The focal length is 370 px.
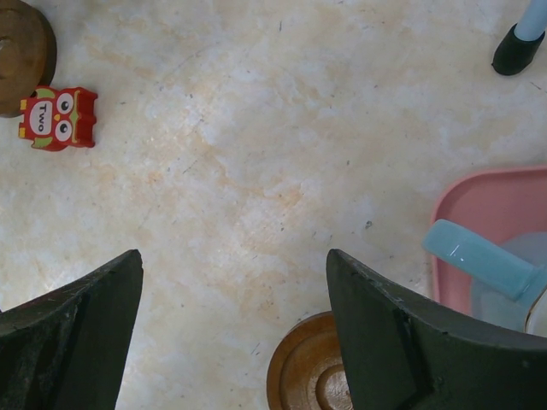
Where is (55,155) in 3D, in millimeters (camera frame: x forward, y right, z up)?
(320, -199, 46)

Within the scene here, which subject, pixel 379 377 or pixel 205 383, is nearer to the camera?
pixel 379 377

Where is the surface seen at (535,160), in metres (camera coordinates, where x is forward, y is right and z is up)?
(0.234, 0.157, 0.027)

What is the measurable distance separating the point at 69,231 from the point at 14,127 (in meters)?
0.12

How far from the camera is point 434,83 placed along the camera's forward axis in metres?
0.25

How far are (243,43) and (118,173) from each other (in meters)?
0.15

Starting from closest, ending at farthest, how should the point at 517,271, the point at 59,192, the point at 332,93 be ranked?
the point at 517,271
the point at 332,93
the point at 59,192

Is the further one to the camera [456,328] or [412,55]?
[412,55]

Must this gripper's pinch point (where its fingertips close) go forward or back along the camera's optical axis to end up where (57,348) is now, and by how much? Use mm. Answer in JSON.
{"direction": "back", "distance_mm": 73}

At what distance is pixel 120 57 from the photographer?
1.000 feet

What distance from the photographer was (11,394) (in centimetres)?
5.9

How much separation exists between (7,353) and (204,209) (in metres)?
0.23

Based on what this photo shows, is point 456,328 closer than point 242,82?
Yes

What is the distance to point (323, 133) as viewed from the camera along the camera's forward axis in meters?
0.26

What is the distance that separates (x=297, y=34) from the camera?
26.9 centimetres

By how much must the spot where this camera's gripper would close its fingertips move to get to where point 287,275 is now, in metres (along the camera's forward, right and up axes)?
(0.119, 0.026, -0.029)

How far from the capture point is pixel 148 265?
295mm

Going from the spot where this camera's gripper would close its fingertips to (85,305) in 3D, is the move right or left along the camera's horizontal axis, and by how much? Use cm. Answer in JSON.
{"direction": "left", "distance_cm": 3.1}

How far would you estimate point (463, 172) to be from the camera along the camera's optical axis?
243mm

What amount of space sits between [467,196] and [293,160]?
0.374 ft

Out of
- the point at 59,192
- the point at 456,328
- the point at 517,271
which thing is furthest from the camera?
the point at 59,192

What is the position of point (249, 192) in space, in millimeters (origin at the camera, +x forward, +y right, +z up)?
(275, -19, 9)

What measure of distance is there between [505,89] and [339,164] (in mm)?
109

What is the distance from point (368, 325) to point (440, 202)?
163 mm

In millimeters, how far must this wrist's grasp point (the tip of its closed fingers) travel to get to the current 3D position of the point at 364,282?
58

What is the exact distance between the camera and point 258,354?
0.27 meters

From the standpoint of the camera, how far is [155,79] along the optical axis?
0.972ft
